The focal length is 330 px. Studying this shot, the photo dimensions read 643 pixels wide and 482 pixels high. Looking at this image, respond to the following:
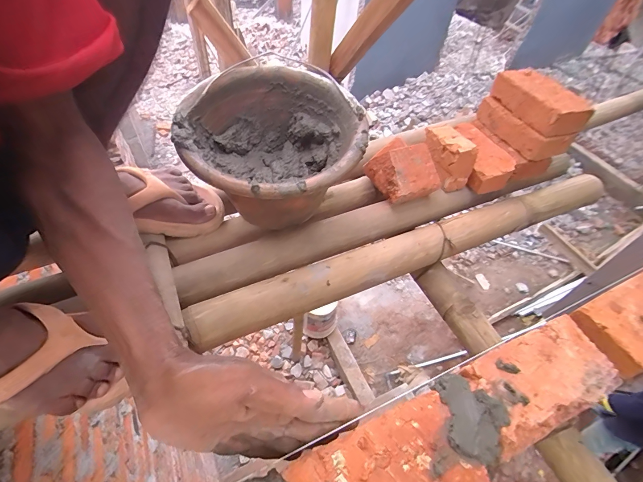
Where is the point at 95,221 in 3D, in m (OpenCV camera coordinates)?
(-0.189, -0.017, 0.273)

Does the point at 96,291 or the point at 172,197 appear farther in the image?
the point at 172,197

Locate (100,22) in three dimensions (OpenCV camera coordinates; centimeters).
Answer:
(-17.0, -16.8, 25.2)

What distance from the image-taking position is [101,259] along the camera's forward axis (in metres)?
0.267

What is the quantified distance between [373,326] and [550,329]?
252.5cm

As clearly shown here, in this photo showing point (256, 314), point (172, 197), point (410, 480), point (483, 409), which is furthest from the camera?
point (172, 197)

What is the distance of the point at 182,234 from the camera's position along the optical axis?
1.640 feet

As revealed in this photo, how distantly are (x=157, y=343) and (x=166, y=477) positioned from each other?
3.650ft

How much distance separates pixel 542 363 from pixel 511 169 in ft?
1.193

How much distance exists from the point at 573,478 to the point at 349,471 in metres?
0.343

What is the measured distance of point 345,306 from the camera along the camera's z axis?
2.828 meters

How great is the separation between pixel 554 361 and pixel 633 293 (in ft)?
0.546

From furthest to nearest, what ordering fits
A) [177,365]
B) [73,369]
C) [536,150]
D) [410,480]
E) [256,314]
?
[536,150]
[256,314]
[73,369]
[410,480]
[177,365]

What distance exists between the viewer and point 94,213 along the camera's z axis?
0.899ft

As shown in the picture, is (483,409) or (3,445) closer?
(483,409)

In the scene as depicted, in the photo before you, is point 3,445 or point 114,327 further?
point 3,445

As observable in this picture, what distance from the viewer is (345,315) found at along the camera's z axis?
274.8 cm

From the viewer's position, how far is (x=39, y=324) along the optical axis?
0.340 metres

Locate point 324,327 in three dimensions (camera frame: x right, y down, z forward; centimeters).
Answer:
(2.0, 60.5, 228.1)

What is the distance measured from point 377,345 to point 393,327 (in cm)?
20.7

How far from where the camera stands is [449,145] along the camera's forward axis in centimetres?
54.9

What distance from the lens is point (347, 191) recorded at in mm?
597

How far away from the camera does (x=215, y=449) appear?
0.261 metres
